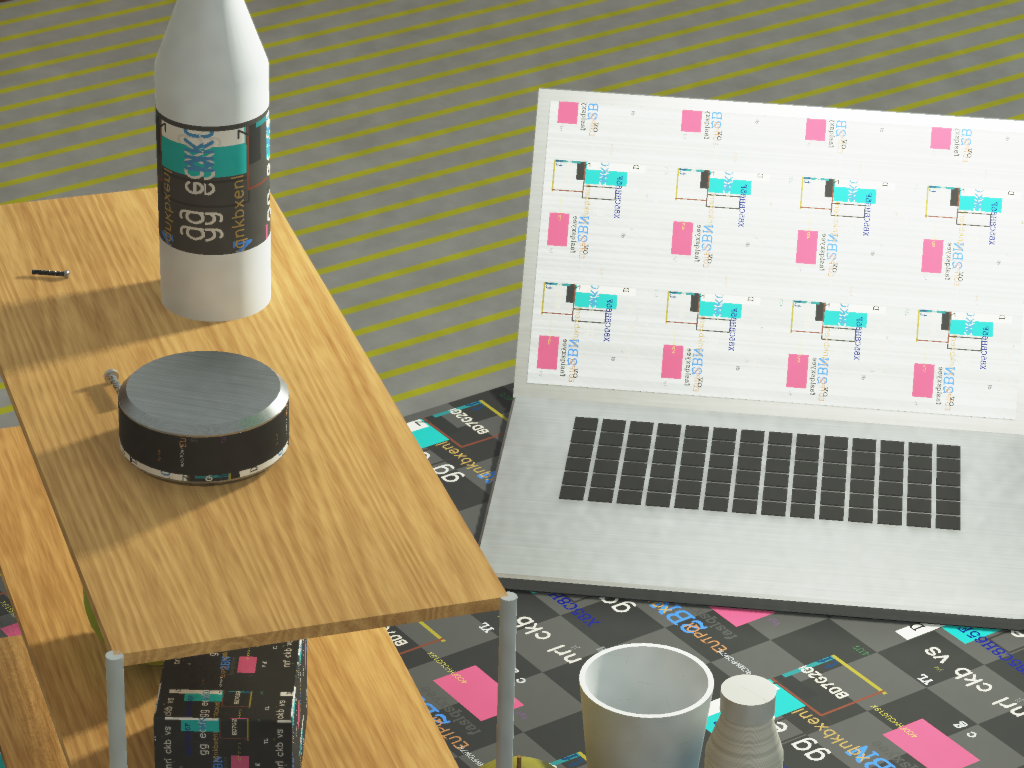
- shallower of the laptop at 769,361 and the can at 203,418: the can
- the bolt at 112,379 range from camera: 1.8 metres
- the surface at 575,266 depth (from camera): 2.4 metres
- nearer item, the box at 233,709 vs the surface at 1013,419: the box at 233,709
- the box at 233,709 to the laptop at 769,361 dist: 0.8 metres
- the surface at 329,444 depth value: 1.7 metres
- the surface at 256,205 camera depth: 1.8 metres
